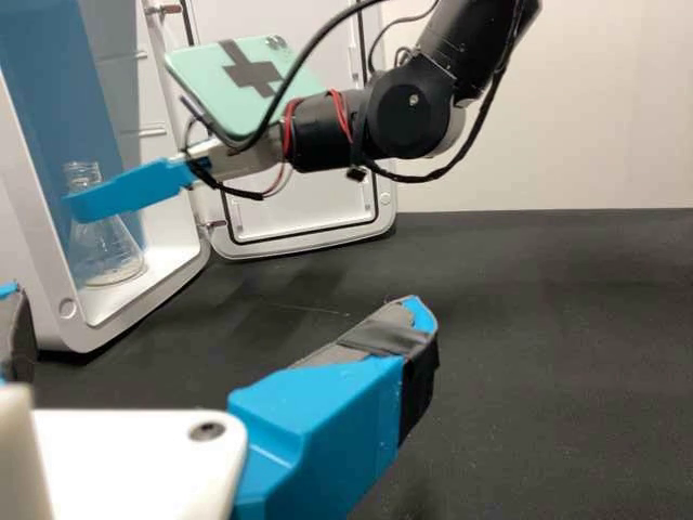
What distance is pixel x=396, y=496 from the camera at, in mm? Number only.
288
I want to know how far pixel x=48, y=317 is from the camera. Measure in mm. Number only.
438
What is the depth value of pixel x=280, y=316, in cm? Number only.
51.8
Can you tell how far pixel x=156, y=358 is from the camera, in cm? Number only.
46.6
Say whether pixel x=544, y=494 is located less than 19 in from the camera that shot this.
yes
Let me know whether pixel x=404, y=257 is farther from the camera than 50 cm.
yes
